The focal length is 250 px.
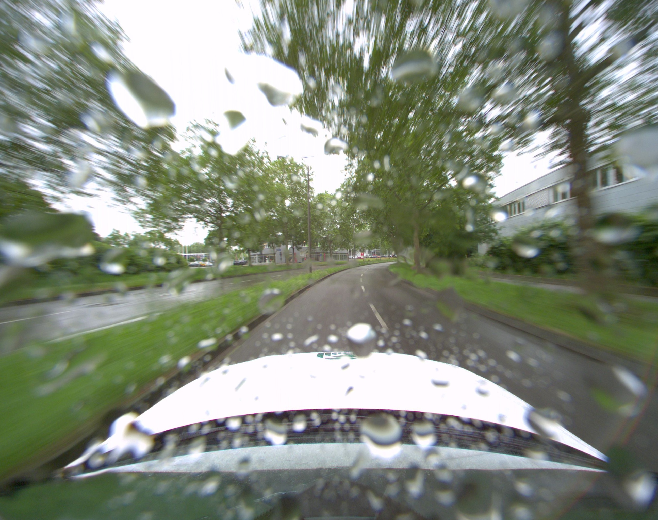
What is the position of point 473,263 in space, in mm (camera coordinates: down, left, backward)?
(566, -15096, -26579)

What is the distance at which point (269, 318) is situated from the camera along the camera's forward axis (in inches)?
260

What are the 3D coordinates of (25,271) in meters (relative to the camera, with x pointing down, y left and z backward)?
(0.83, 20.50, -16.36)

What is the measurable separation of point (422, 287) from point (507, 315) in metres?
6.81

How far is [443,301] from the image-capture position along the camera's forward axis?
9232 mm

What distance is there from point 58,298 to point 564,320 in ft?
54.2

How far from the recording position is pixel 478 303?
25.0ft

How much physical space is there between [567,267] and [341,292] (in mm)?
14282

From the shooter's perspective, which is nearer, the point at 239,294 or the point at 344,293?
the point at 239,294

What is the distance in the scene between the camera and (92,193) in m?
12.9

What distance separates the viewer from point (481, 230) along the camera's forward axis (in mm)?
28758

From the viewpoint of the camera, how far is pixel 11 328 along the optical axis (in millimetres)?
5911

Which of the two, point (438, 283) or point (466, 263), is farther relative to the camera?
point (466, 263)

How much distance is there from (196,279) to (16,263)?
11.1 metres

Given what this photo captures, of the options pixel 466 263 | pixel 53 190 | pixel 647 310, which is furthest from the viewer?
pixel 466 263

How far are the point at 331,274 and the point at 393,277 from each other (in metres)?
6.15

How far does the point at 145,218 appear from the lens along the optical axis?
2141cm

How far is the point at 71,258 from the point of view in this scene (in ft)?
62.4

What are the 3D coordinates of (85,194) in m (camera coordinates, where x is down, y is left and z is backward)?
(-3.27, 12.76, -12.67)

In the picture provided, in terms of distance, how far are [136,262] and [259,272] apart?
39.7 ft

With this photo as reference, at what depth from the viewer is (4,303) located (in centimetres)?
848

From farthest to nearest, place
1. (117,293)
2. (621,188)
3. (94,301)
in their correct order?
(621,188), (117,293), (94,301)
